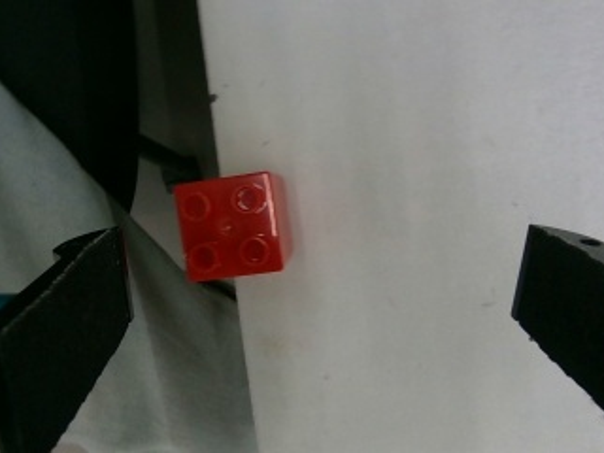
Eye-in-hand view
At what distance from the camera does the point at [414, 329] appear? I need it in centimeters.
=> 16.7 cm
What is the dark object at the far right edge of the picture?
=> It looks like one of the gripper's black fingers.
Tell me how far it is between the square block seen at [236, 225] and the point at [55, 27]. I need it in centimeters.
=> 25.8 cm
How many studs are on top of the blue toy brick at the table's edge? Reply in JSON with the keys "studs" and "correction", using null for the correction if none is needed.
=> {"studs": 4, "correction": "The toy brick is red, not blue."}
Distance of the point at [372, 67] relative to the point at [201, 274]? I need it in centimeters.
=> 10.3 cm
quick check: the point at [34, 151] or the square block seen at [236, 225] closer to cam?
=> the square block seen at [236, 225]
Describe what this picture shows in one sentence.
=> A red toy brick with four studs sits at the left edge of a white surface, partly overhanging it, with black gripper fingers on both sides and grey fabric at the lower left.
